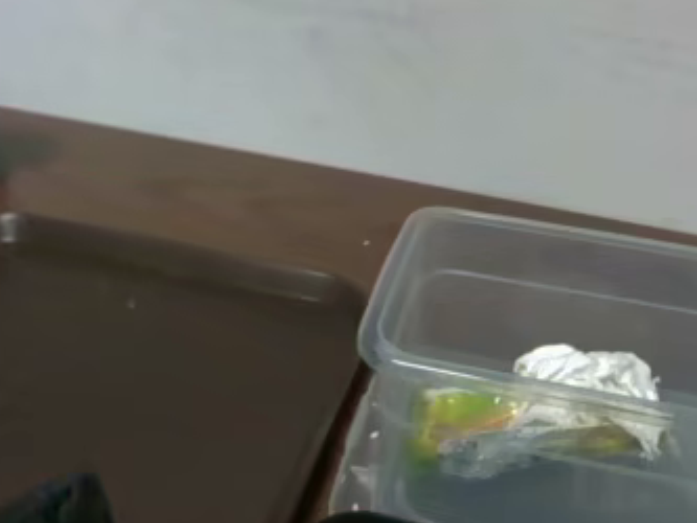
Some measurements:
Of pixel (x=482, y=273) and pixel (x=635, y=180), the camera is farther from pixel (x=635, y=180).
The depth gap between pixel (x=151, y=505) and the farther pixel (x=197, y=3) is 31.7 cm.
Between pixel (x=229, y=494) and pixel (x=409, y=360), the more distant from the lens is pixel (x=229, y=494).
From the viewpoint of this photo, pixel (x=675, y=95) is 52.6 cm away.
